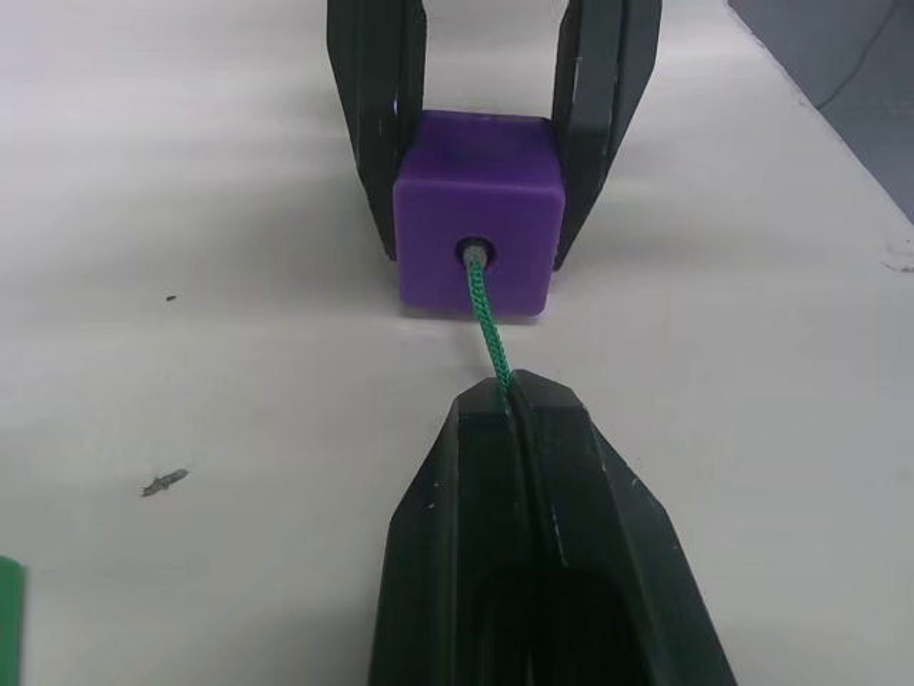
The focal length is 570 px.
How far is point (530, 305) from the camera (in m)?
0.111
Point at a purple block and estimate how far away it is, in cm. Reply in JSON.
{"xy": [480, 175], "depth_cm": 9.8}
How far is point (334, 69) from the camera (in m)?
0.104
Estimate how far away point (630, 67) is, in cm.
10.0
